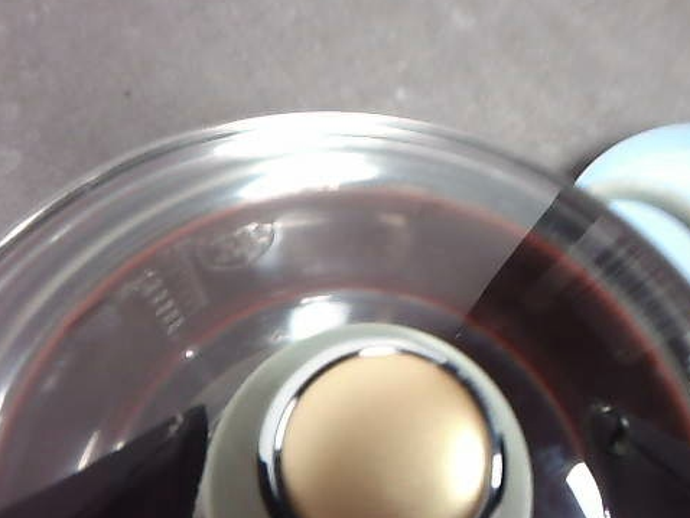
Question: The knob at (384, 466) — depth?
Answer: Around 4.7 in.

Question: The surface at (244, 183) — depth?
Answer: Around 8.8 in.

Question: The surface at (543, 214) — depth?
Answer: Around 8.7 in.

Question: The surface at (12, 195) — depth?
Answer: Around 14.3 in.

